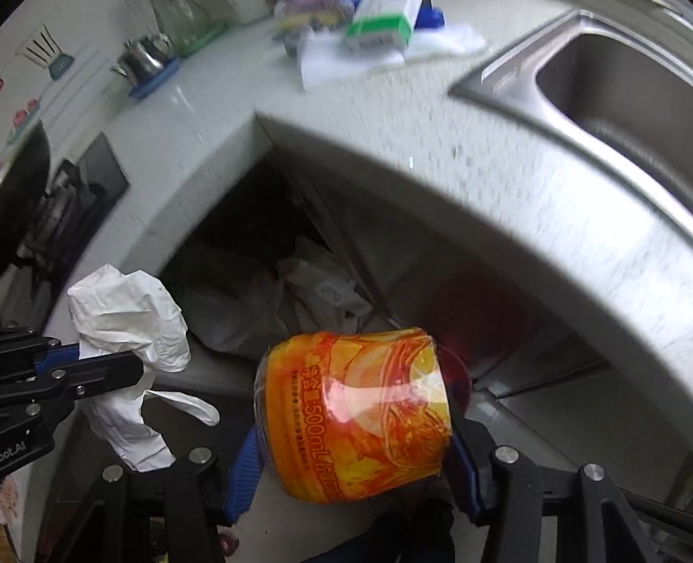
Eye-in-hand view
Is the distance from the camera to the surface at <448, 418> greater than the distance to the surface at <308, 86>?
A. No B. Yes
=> A
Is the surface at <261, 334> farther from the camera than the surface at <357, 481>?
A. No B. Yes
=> B
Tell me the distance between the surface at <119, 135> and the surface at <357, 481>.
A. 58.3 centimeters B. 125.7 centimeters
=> A
